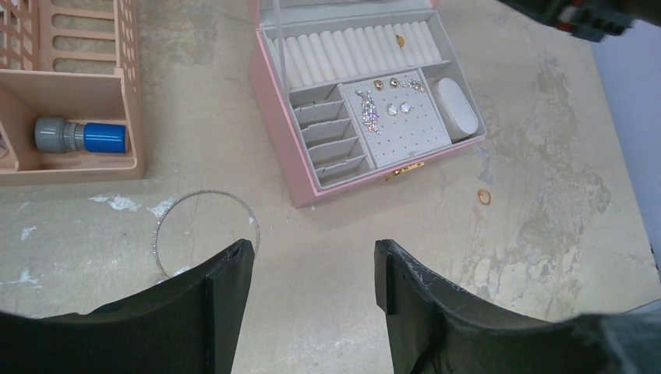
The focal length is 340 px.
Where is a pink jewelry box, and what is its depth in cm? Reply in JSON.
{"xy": [329, 164], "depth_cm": 33.9}
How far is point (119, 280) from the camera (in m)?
0.31
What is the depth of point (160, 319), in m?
0.07
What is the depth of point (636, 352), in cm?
3.1
